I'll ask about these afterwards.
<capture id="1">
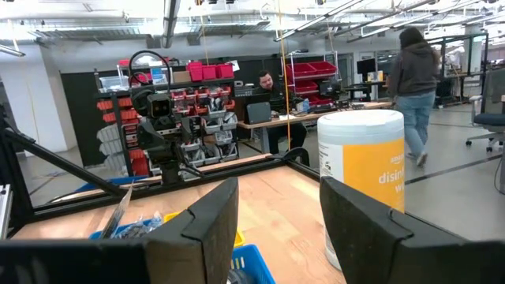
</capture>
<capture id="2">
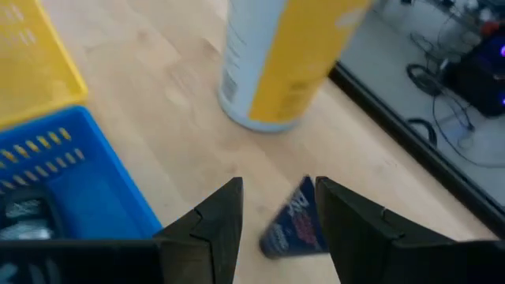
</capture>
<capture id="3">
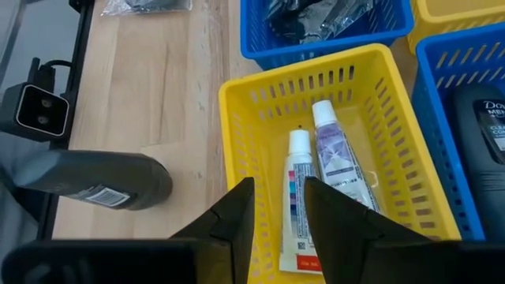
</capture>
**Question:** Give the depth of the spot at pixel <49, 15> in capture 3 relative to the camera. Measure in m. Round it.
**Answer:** 1.7 metres

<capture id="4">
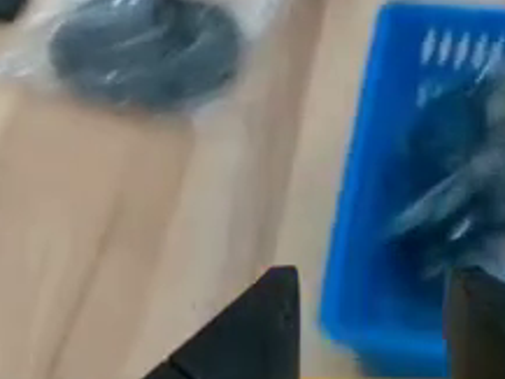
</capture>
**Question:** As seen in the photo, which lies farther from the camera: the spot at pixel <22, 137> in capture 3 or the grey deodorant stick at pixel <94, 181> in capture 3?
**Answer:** the spot at pixel <22, 137> in capture 3

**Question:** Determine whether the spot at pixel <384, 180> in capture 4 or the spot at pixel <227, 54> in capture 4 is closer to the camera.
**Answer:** the spot at pixel <384, 180> in capture 4

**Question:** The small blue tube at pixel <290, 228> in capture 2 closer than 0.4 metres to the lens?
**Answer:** yep

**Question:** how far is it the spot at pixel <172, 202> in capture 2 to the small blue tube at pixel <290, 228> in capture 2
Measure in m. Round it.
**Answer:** 0.1 metres

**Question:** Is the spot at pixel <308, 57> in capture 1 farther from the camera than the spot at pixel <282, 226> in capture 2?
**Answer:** yep

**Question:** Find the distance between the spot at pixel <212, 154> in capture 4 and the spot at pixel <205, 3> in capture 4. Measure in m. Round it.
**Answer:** 0.1 metres

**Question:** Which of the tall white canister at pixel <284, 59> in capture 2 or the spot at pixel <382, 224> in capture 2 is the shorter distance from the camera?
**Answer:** the spot at pixel <382, 224> in capture 2

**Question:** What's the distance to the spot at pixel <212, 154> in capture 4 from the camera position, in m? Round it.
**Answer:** 0.3 metres

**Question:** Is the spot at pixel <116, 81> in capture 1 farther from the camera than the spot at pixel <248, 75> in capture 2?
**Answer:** yep

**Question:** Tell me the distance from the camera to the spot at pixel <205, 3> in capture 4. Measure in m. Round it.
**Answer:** 0.4 metres

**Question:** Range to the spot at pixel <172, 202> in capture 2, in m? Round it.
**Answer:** 0.2 metres

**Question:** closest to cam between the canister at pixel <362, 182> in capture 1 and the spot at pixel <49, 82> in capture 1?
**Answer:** the canister at pixel <362, 182> in capture 1

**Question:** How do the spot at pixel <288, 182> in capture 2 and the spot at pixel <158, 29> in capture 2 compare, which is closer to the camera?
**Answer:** the spot at pixel <288, 182> in capture 2

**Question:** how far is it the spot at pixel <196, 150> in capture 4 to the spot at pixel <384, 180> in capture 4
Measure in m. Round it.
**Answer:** 0.1 metres

